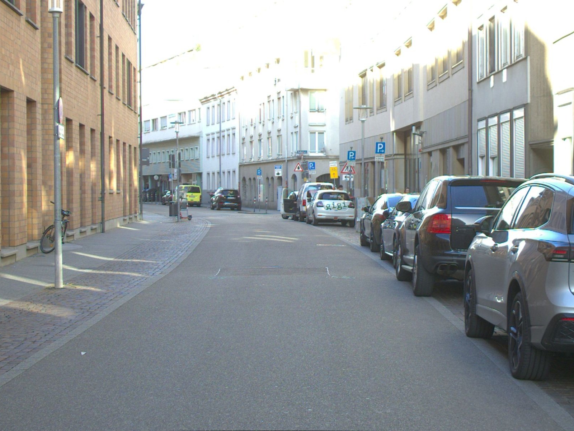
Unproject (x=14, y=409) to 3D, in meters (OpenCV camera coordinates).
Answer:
(-1.88, 1.33, 8.44)

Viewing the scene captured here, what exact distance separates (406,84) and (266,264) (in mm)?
29849

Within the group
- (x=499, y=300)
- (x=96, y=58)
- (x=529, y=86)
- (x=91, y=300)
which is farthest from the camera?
(x=96, y=58)

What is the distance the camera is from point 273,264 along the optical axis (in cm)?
2283

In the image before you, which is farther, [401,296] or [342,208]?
[342,208]

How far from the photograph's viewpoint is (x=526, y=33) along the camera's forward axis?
1081 inches

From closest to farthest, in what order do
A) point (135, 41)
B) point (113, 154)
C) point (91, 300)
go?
1. point (91, 300)
2. point (113, 154)
3. point (135, 41)

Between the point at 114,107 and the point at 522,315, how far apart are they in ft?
109

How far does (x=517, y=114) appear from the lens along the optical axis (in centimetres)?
2839

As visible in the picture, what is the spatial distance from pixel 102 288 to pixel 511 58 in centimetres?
1430

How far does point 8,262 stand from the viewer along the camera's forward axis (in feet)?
75.3

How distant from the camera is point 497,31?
3109 centimetres

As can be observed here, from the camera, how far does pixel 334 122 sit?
79.8 m

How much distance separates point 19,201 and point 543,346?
17.3m

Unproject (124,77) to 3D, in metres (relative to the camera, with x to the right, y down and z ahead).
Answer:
(-6.28, -5.31, 47.45)

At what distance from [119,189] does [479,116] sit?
626 inches

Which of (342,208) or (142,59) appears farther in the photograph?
(142,59)

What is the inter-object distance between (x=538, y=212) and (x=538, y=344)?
1.39 meters

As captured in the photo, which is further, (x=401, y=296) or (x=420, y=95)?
(x=420, y=95)

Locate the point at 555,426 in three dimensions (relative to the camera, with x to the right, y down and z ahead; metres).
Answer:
(1.73, 1.34, 7.93)

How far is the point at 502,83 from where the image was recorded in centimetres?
3045

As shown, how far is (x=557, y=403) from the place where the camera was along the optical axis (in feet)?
28.7

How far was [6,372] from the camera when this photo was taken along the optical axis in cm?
1027
